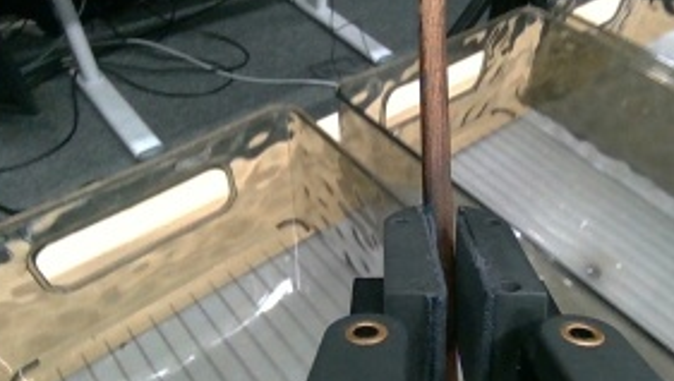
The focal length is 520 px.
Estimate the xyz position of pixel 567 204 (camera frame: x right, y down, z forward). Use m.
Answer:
(0.137, 0.008, 0.297)

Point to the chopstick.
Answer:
[432, 99]

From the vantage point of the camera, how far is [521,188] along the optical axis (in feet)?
1.01

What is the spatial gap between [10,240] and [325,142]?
4.75 inches

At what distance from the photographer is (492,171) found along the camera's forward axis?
0.32 m

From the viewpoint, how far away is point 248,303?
25.2 centimetres

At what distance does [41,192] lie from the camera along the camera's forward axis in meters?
1.21

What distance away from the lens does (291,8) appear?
1.76 meters

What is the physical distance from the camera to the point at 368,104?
26.9 centimetres

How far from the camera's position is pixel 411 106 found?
0.29m

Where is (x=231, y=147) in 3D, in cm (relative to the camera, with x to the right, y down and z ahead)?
(-4.4, -1.8, 23.1)

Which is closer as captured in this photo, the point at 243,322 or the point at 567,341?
the point at 567,341

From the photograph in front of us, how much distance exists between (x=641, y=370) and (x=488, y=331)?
0.073 feet

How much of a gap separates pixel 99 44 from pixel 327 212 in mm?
1547

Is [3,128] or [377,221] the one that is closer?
[377,221]

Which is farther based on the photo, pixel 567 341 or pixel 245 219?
pixel 245 219

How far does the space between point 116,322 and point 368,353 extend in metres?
0.21

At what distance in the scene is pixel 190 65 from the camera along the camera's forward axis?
153.1cm
